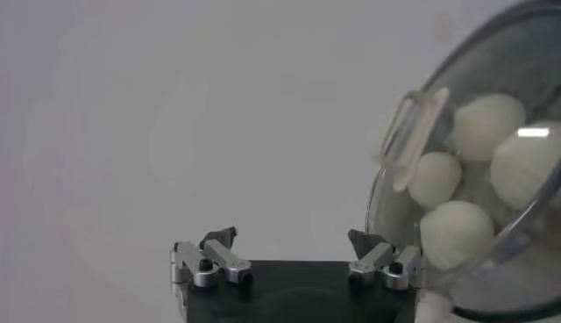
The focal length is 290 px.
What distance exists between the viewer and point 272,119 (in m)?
0.67

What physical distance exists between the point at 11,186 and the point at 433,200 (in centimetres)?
86.2

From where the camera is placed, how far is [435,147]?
40.3 centimetres

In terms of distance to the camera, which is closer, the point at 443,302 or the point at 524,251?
the point at 524,251

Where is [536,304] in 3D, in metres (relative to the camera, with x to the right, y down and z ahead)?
(0.186, 0.103, 0.210)

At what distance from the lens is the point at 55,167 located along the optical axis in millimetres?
650

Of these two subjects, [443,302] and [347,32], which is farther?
[347,32]

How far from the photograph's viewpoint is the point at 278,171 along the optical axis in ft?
2.18

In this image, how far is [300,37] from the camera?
0.65m

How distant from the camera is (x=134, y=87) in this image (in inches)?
25.28

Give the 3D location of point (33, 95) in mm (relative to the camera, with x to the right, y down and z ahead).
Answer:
(-564, -153, 648)

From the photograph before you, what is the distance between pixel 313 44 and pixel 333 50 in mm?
48

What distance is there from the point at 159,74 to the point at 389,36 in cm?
52.2

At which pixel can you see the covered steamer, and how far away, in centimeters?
(473, 303), 23.9 centimeters

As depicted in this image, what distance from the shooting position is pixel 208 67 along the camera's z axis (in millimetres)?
641

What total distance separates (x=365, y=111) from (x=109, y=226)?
2.125ft

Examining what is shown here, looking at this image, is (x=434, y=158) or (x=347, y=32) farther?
(x=347, y=32)

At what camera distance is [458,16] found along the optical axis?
0.65 metres
